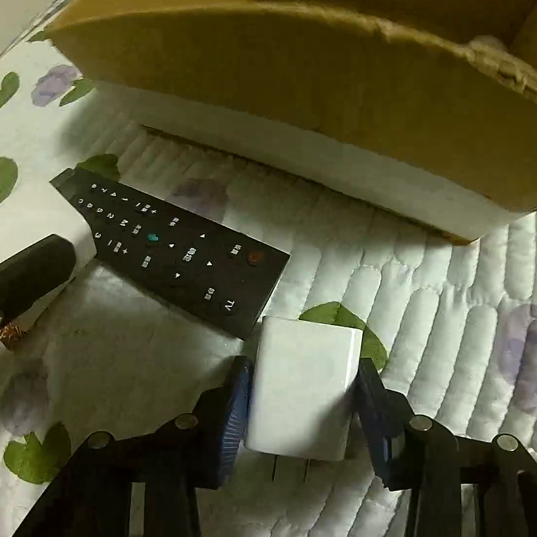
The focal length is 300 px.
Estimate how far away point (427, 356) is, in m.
0.117
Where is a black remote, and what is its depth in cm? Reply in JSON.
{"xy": [176, 249], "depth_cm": 12.2}
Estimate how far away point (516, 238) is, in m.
0.119
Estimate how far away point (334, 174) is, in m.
0.112
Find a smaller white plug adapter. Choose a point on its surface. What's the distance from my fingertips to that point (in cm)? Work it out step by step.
Where the fingertips would meet: pixel (305, 370), depth ≈ 12.9 cm
Smaller white plug adapter: pixel (304, 389), depth ≈ 10.4 cm
Ahead = object depth − fingertip depth = 10.4 − 12.9 = -2.5 cm
Right of the fingertips ≈ -0.1 cm
Down from the fingertips ≈ 0.0 cm
Straight-line distance = √(ahead² + right² + down²) = √((-2.5)² + (-0.1)² + 0.0²) = 2.5 cm
